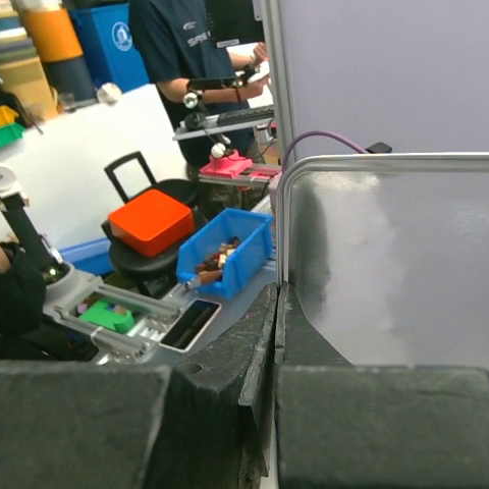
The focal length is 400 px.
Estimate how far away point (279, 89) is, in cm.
77.5
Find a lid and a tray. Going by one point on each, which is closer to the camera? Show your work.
Lid: at (151, 213), depth ≈ 119.9 cm
Tray: at (456, 259), depth ≈ 15.2 cm
Compare the depths: 15.2 < 119.9
Answer: tray
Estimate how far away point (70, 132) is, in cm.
213.0
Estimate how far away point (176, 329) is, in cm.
89.8
